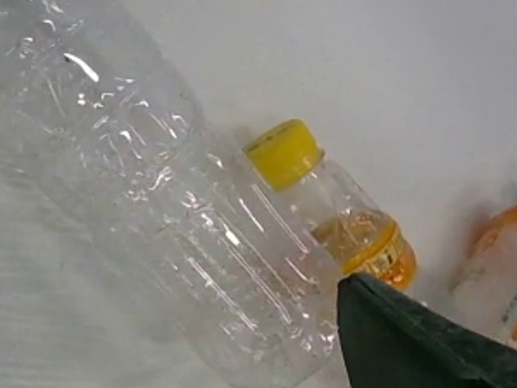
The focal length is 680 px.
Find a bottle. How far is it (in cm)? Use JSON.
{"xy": [59, 75], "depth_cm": 23.2}
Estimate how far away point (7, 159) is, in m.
0.250
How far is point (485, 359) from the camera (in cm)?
9.3
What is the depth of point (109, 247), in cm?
26.7
